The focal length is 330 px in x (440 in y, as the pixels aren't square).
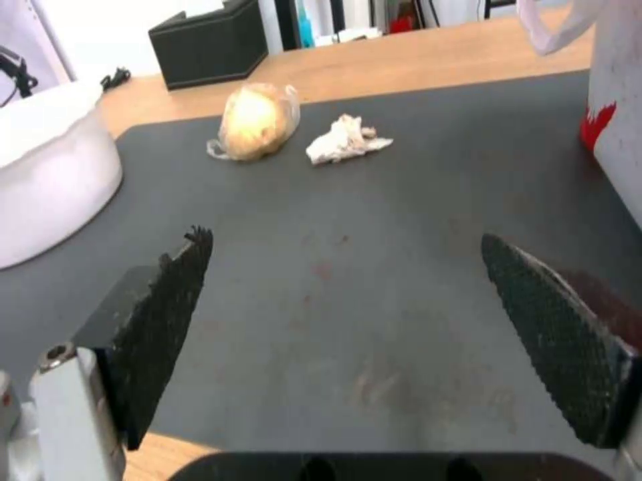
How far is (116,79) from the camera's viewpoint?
0.829 metres

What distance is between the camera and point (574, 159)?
0.297 meters

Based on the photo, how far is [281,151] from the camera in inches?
16.55

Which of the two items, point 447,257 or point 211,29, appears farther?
point 211,29

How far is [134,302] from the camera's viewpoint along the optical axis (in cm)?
8.4

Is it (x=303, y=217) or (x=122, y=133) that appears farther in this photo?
(x=122, y=133)

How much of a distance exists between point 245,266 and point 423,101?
11.32 inches

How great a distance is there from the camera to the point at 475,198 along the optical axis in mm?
292

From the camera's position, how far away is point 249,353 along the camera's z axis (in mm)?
243

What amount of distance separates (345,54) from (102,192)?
1.462 ft

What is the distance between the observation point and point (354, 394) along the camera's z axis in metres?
0.207

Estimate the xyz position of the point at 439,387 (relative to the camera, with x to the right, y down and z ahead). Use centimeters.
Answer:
(7.2, 6.8, 19.9)

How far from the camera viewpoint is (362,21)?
1.661 meters

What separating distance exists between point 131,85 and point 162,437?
0.801 meters

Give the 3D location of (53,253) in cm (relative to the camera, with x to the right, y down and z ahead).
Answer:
(-32.2, 1.3, 38.6)

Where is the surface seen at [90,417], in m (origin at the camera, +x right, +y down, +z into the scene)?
(-0.044, 0.026, 0.062)

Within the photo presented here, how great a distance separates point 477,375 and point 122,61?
0.989 m

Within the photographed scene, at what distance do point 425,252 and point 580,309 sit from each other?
0.613 feet

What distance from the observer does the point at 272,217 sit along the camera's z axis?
0.338 metres

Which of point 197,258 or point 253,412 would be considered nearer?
point 197,258

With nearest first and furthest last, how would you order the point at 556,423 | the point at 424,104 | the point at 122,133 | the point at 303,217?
the point at 556,423, the point at 303,217, the point at 424,104, the point at 122,133

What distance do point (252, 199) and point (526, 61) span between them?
39.8cm

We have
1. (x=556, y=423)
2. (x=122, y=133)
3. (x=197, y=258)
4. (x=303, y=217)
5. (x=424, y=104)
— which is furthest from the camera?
(x=122, y=133)
